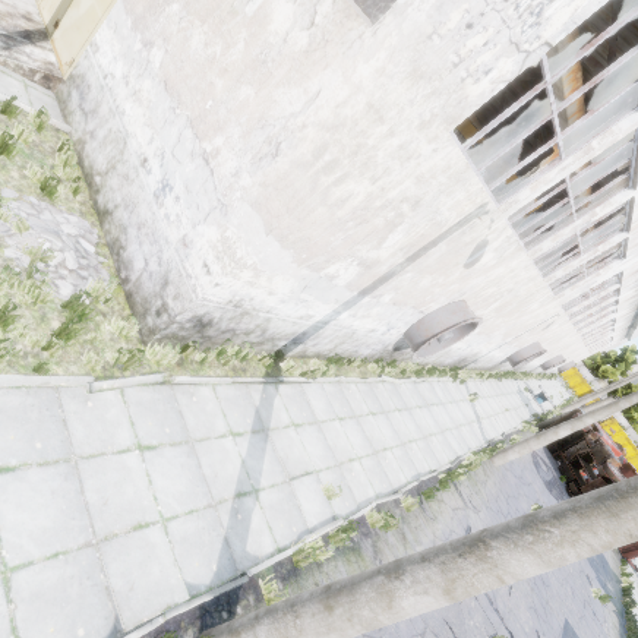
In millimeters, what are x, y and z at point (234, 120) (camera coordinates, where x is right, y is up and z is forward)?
(-1287, 2945, 6886)

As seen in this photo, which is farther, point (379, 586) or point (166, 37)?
point (166, 37)

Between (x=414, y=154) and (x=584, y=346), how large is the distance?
48.4 m

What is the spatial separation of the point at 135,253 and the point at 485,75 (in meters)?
5.67

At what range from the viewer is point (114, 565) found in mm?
4987

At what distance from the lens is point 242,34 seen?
699cm

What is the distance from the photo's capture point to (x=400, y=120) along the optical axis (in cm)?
564

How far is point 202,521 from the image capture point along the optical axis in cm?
637

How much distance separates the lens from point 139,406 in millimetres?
6622

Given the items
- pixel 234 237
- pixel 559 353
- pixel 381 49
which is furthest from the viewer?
pixel 559 353

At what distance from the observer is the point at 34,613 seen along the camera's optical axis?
13.5 ft

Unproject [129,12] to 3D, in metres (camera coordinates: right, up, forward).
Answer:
(-3.60, 5.77, 8.50)

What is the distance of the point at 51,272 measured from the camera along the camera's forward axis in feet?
21.9

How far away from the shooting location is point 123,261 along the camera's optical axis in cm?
786

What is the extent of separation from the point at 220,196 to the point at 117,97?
11.9ft

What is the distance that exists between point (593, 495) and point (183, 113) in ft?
24.0

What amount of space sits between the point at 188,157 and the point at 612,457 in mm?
29799

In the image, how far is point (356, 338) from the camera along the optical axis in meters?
12.4

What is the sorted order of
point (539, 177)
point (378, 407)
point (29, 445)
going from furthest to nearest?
point (378, 407)
point (539, 177)
point (29, 445)

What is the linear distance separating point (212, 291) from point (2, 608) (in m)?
4.48

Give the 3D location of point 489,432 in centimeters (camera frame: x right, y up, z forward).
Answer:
(757, -518, 2248)

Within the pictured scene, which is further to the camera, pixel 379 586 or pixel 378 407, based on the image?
pixel 378 407

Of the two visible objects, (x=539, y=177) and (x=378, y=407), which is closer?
(x=539, y=177)
